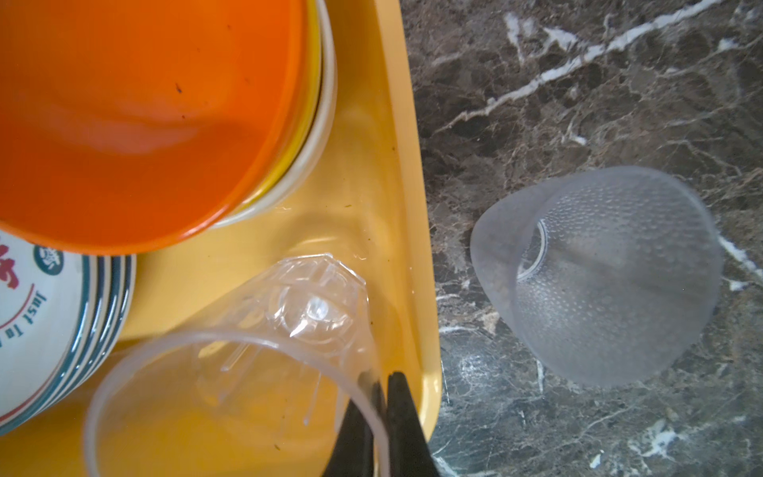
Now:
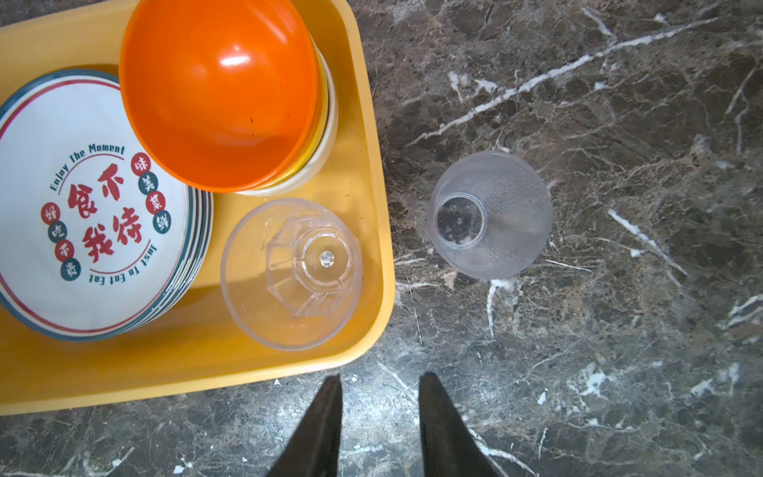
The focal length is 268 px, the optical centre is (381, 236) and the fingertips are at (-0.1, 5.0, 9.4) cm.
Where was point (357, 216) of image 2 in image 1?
[364, 238]
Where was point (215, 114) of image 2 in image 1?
[98, 77]
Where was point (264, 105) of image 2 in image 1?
[199, 59]
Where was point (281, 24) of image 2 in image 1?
out of view
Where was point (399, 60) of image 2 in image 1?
out of view
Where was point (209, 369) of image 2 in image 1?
out of view
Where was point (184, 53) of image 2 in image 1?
out of view
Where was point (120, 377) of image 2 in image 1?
out of view
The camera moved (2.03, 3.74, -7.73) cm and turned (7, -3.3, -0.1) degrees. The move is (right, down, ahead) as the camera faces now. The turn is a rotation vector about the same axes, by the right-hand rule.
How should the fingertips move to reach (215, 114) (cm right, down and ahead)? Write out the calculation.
Match in image 1: (98, 77)
Lens distortion: small
With the camera's turn undone = (98, 77) rotated by (-7, 3.3, 0.1) degrees = (144, 125)
Parallax in x = 144 - 215 = -71 px
Pixels from centre = 144 - 381 = -237 px
Depth = (focal length * move right - pixels from centre * move ahead) / parallax = (268 * 2.03 - (-237) * (-7.73)) / (-71) = (544.04 - 1832.01) / (-71) = -1287.97 / (-71) = 18.1 cm
Right of the camera ≈ -11.3 cm
Down from the camera ≈ -7.8 cm
Offset = (right, down, depth) - fingertips = (-11.3, -7.8, 18.1) - (-0.1, 5.0, 9.4) = (-11.2, -12.8, 8.7) cm
Would the fingertips close on that exact spot? no
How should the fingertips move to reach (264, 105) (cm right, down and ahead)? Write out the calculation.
Match in image 1: (199, 59)
Lens distortion: small
With the camera's turn undone = (199, 59) rotated by (-7, 3.3, 0.1) degrees = (232, 107)
Parallax in x = 232 - 264 = -32 px
Pixels from centre = 232 - 381 = -149 px
Depth = (focal length * move right - pixels from centre * move ahead) / parallax = (268 * 2.03 - (-149) * (-7.73)) / (-32) = (544.04 - 1151.77) / (-32) = -607.73 / (-32) = 19.0 cm
Right of the camera ≈ -8.3 cm
Down from the camera ≈ -8.7 cm
Offset = (right, down, depth) - fingertips = (-8.3, -8.7, 19.0) - (-0.1, 5.0, 9.4) = (-8.2, -13.7, 9.6) cm
Would the fingertips close on that exact spot? no
